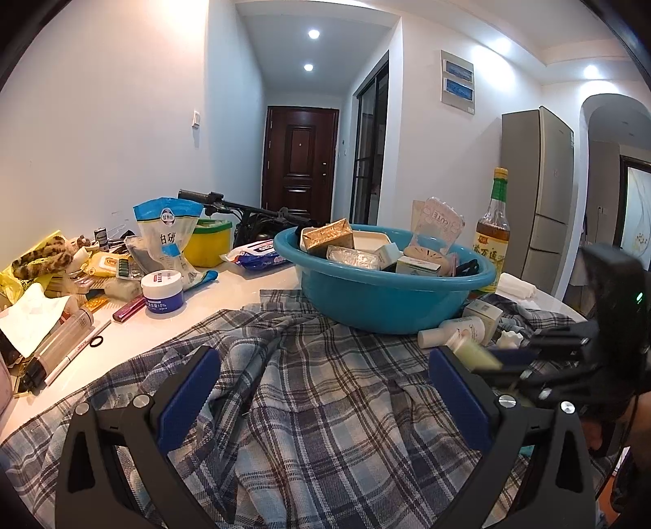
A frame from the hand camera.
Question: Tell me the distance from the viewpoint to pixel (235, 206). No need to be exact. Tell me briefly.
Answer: Relative to the camera, pixel (235, 206) sits at a depth of 76 cm.

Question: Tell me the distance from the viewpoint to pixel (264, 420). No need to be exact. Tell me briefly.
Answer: Relative to the camera, pixel (264, 420) sits at a depth of 16 cm.

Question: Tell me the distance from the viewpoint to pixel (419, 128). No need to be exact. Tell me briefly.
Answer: Relative to the camera, pixel (419, 128) sits at a depth of 141 cm.

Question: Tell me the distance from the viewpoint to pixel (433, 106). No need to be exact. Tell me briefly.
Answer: Relative to the camera, pixel (433, 106) sits at a depth of 135 cm.

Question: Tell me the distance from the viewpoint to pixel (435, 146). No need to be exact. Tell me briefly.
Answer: Relative to the camera, pixel (435, 146) sits at a depth of 147 cm.

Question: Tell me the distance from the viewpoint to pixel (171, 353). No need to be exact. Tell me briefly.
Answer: Relative to the camera, pixel (171, 353) sits at a depth of 18 cm.

